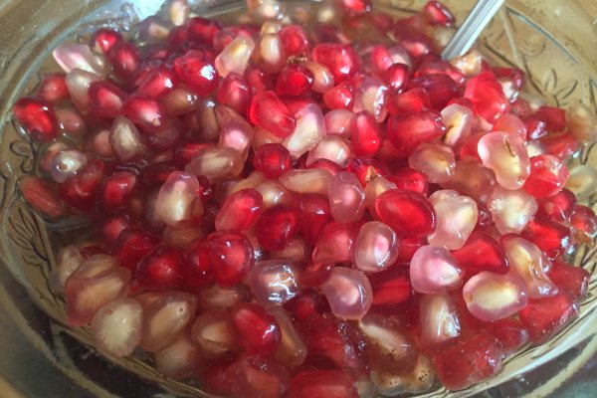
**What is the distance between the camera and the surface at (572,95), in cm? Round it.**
18 centimetres

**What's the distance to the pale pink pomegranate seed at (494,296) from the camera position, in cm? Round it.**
14 centimetres

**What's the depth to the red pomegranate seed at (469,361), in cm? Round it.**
14 centimetres

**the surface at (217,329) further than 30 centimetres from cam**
No

